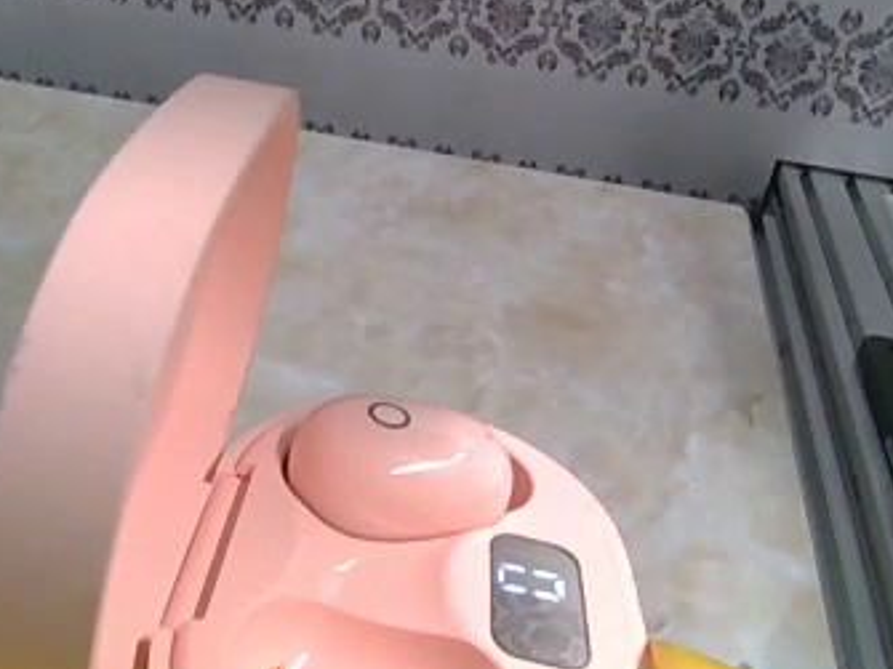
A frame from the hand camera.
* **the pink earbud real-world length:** 2 cm
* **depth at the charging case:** 6 cm
